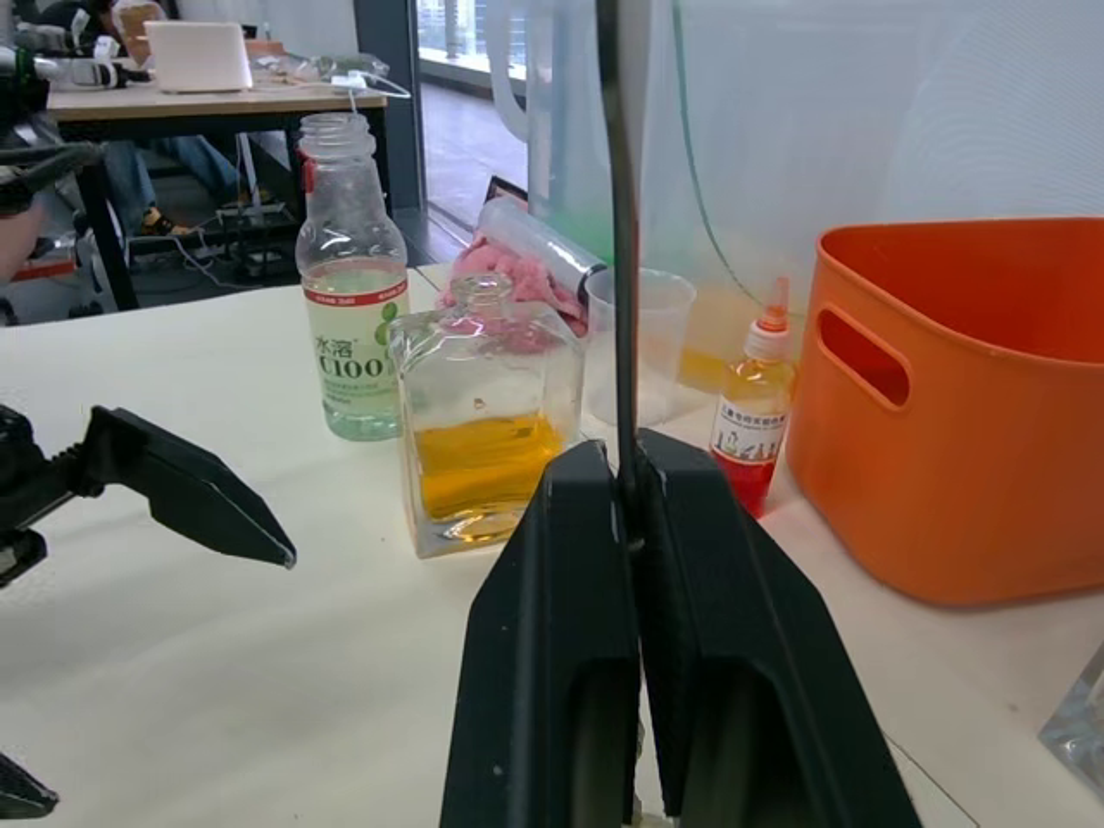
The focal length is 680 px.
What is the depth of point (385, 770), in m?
0.260
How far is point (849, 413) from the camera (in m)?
0.353
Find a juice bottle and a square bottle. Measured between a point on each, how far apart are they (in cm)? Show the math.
Juice bottle: pixel (356, 326), depth ≈ 40.6 cm
Square bottle: pixel (483, 440), depth ≈ 34.6 cm
Difference in the image plane ≈ 10.5 cm
Depth difference = 40.6 − 34.6 = 6.0 cm
Straight-line distance = √(difference in the image plane² + depth difference²) = √(10.5² + 6.0²) = 12.1 cm
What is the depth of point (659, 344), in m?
0.457
